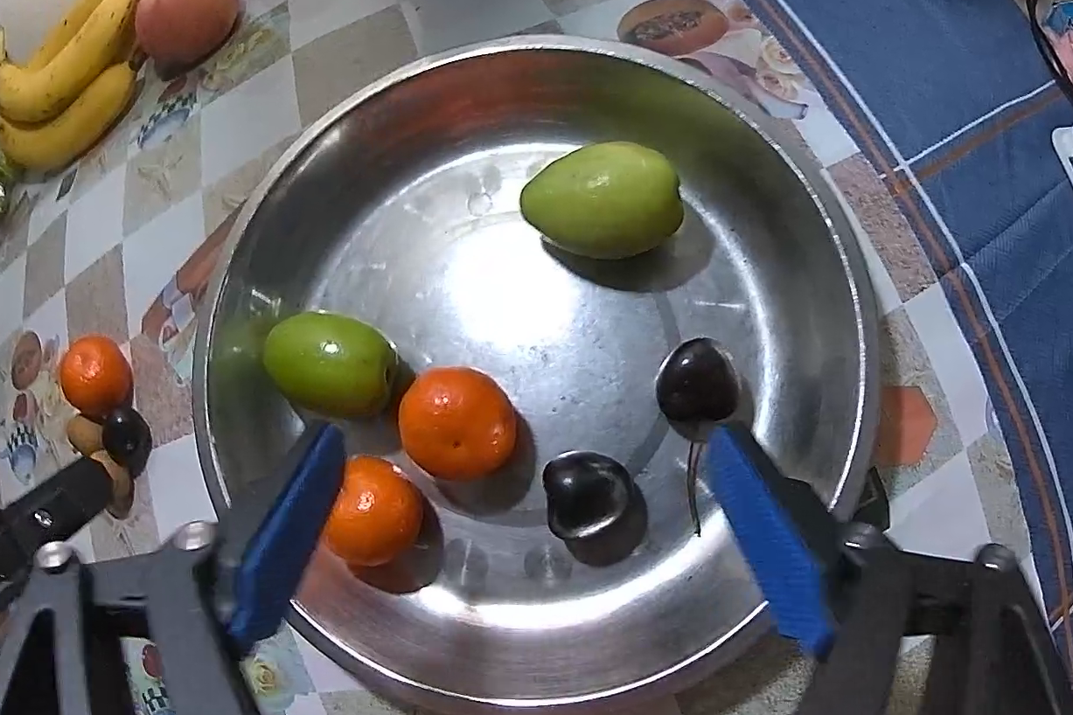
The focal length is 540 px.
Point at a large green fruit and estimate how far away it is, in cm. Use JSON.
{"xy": [605, 201], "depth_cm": 16.5}
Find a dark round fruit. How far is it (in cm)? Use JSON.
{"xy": [124, 430], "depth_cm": 19.4}
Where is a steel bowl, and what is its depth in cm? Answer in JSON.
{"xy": [392, 221], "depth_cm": 21.4}
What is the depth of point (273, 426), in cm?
18.8
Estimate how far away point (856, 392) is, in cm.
13.3
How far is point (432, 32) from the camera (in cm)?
24.7
